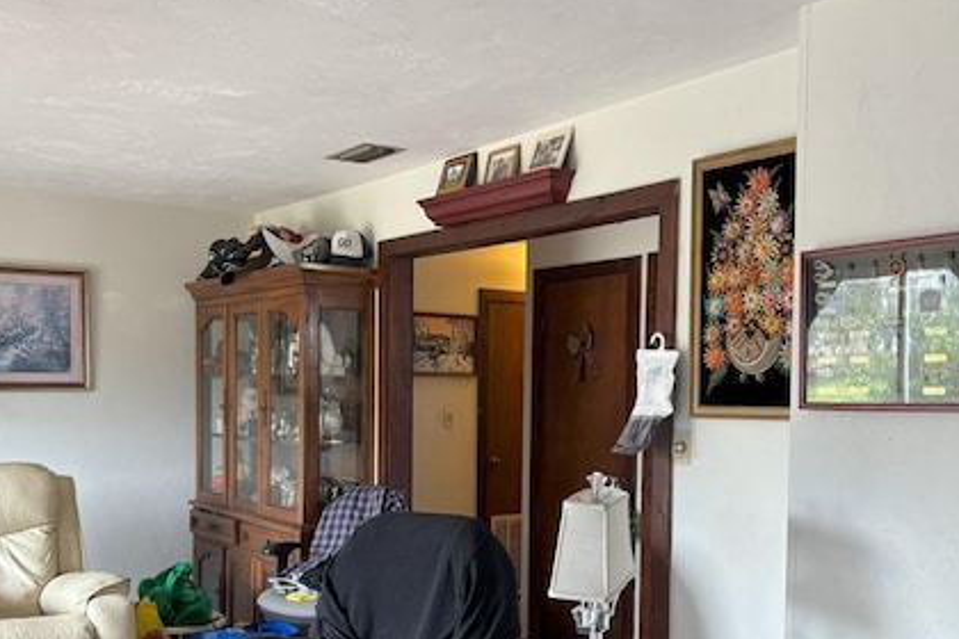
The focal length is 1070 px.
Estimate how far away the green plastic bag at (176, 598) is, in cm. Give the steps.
Edges: (166, 567), (202, 626)
Actual size: about 30.8 cm
Apparent size = sqrt((202 - 166)^2 + (626 - 567)^2) = 69 px
Distance from the camera = focal length * actual size / apparent size = 1070 * 30.8 / 69 = 477.6 cm
